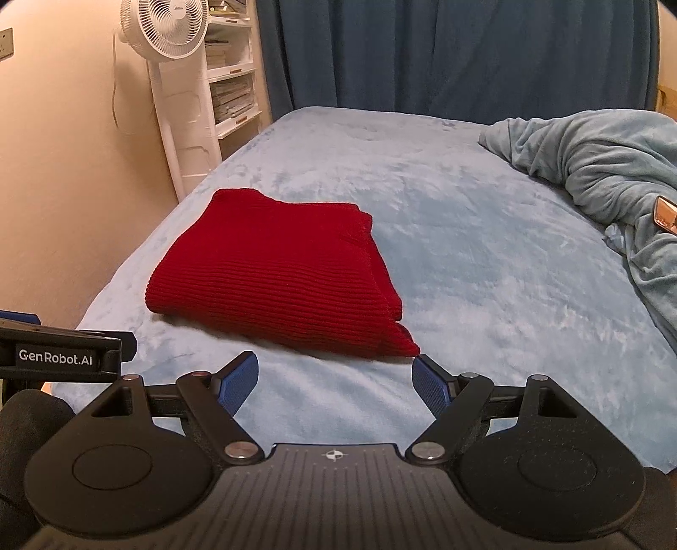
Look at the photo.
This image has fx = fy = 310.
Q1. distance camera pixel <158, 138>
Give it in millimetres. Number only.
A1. 1021

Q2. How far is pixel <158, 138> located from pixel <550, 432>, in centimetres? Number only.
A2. 138.6

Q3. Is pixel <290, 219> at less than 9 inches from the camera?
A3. No.

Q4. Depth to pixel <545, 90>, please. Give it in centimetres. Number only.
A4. 103.1

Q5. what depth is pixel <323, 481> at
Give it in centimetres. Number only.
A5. 4.9

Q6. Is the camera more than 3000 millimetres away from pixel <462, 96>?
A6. No.

